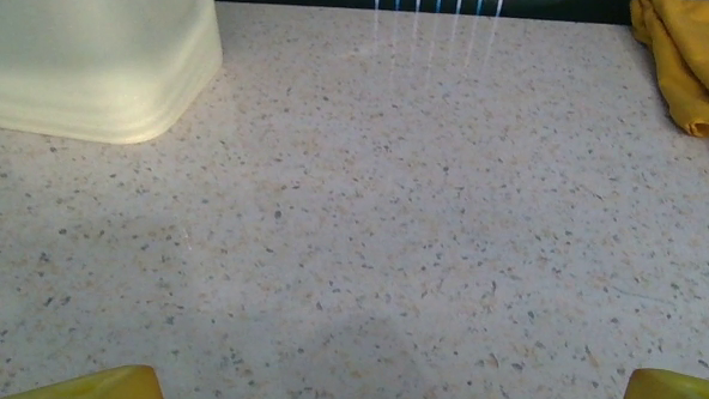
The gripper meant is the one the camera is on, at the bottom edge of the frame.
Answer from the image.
Q1. Distance between end-effector fingertips and the cloth at (x=707, y=43)? Answer in cm.
A1. 37.4 cm.

